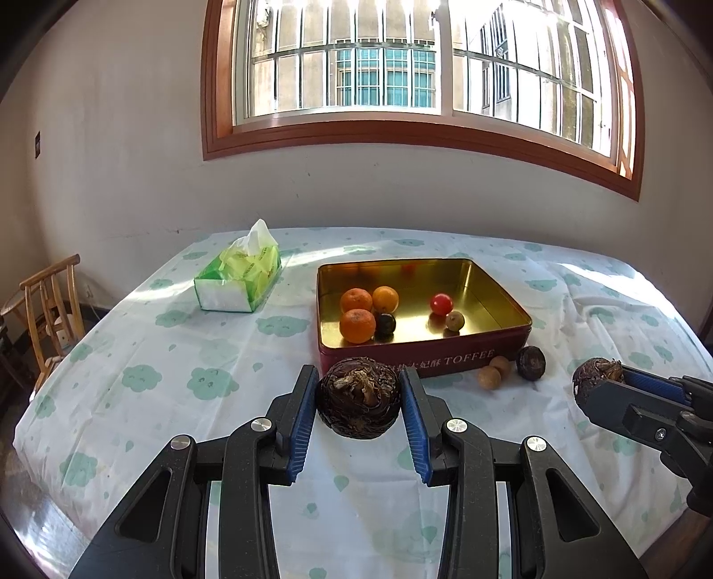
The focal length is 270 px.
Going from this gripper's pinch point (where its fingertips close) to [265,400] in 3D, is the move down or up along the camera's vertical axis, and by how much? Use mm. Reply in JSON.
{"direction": "down", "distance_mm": 60}

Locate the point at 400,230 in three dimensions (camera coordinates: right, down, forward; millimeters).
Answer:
(105, -176, 653)

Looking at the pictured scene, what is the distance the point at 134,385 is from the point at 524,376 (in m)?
0.447

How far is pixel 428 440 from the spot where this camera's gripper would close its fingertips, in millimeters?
61

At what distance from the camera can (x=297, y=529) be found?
0.140 meters

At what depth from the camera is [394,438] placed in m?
0.211

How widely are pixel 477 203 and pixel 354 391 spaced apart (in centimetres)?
76.2

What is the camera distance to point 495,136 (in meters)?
0.583

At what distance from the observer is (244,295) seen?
0.352 meters

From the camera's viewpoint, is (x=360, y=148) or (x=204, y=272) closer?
(x=204, y=272)

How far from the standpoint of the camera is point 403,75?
0.687 m

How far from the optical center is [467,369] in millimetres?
273

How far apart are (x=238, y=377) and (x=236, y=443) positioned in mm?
220

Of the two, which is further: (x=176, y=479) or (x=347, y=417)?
(x=347, y=417)

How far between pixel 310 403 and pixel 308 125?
2.512 feet

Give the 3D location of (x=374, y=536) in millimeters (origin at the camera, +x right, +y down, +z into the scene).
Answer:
(11, 162, 138)

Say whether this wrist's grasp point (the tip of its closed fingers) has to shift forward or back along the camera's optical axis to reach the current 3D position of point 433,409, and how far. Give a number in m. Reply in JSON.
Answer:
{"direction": "back", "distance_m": 0.041}

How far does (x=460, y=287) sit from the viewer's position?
0.421m

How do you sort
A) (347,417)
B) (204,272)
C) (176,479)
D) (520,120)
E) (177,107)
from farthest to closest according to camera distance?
(520,120) > (177,107) > (204,272) > (347,417) > (176,479)

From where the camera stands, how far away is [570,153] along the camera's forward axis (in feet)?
1.820

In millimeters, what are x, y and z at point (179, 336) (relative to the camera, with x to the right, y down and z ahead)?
(-242, 47, 314)

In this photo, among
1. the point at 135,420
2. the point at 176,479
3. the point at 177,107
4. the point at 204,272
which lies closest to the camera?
the point at 176,479

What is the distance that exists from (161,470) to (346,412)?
0.236ft

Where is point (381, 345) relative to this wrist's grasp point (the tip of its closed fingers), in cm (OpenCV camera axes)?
(2.0, 0.3, 10.7)

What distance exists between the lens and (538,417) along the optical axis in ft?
0.686

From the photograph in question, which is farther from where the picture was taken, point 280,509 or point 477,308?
point 477,308

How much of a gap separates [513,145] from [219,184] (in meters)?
0.911
